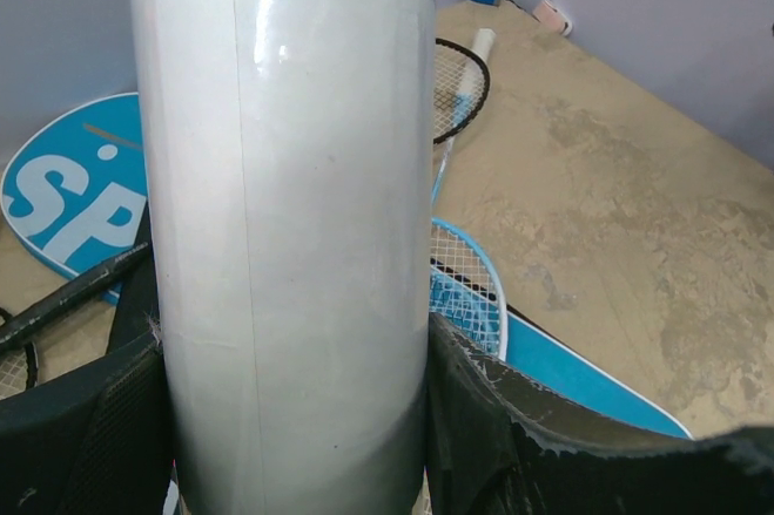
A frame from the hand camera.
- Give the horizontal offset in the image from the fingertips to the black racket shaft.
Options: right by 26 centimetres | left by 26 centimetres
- left by 26 centimetres
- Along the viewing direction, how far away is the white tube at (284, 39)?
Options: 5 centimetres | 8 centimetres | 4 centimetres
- 8 centimetres
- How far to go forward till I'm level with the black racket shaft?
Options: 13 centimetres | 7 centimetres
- 13 centimetres
